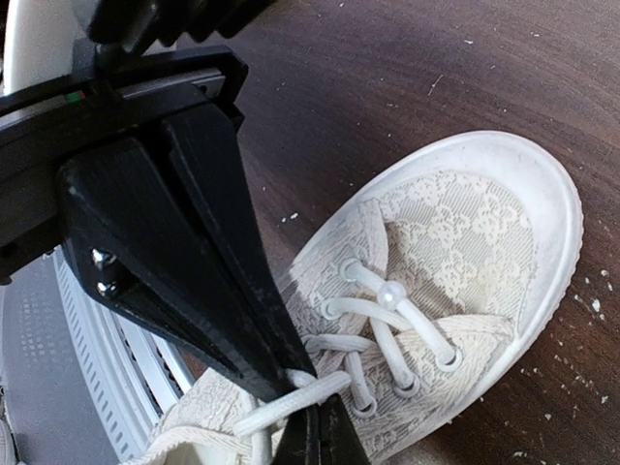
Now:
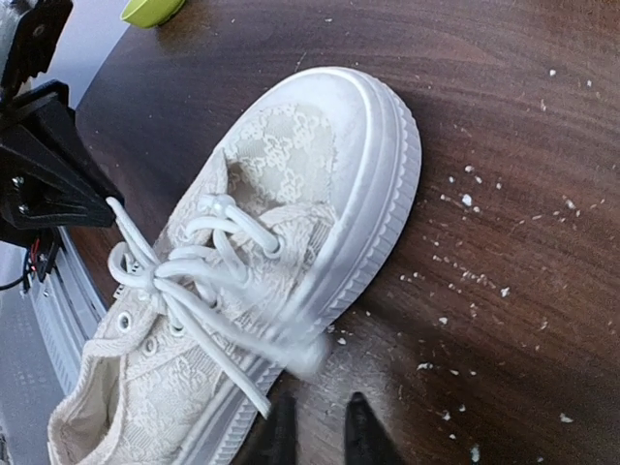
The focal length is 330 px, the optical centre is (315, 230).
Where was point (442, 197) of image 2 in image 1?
[575, 297]
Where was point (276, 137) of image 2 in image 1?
[452, 210]
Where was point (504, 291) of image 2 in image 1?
[603, 398]
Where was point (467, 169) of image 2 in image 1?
[603, 272]
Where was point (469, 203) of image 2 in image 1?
[597, 309]
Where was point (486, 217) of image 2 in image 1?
[608, 327]
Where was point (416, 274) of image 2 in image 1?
[535, 370]
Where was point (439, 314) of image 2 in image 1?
[546, 410]
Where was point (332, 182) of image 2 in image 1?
[526, 301]
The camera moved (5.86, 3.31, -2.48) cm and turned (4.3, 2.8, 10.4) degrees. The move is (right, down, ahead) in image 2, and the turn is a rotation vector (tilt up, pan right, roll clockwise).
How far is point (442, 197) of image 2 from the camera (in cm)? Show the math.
In image 1: (575, 297)
Lens distortion: too large to triangulate
Estimated depth ≈ 14.3 cm
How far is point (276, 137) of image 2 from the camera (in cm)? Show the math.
In image 1: (452, 210)
Lens distortion: too large to triangulate
Estimated depth ≈ 13.7 cm
